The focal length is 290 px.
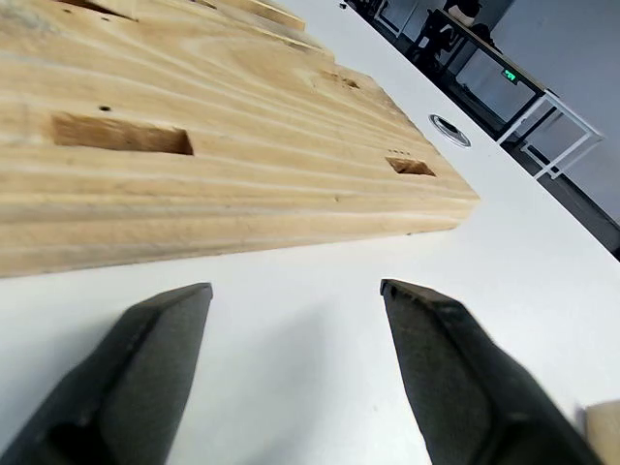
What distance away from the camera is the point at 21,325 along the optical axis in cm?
8.4

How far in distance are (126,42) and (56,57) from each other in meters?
0.033

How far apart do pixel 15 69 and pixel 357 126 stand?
6.42 inches

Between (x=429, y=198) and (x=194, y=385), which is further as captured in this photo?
(x=429, y=198)

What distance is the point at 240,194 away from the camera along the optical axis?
106mm

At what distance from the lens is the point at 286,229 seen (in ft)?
0.426

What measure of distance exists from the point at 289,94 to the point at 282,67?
33 millimetres

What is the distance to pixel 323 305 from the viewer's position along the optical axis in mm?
130

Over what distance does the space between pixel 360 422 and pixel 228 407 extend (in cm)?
4.9

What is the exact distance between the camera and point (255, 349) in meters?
0.106

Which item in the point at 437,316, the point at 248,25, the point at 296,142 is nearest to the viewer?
the point at 437,316

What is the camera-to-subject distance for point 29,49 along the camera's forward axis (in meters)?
0.094

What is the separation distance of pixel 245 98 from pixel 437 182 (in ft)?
0.437

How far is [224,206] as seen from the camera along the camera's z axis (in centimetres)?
10.3

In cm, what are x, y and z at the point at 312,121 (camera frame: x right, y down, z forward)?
(0.3, -7.4, 16.3)

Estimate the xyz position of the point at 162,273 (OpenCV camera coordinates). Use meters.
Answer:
(-0.053, 0.007, 0.108)

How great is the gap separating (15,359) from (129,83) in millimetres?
97

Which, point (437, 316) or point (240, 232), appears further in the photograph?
point (240, 232)

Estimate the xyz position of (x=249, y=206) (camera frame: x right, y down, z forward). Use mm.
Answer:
(-21, -18, 109)

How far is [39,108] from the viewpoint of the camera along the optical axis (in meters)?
0.084

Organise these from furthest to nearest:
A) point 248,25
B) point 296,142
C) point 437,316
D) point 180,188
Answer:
point 248,25
point 296,142
point 180,188
point 437,316

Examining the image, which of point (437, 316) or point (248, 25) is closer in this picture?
point (437, 316)

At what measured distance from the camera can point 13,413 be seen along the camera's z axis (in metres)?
0.073
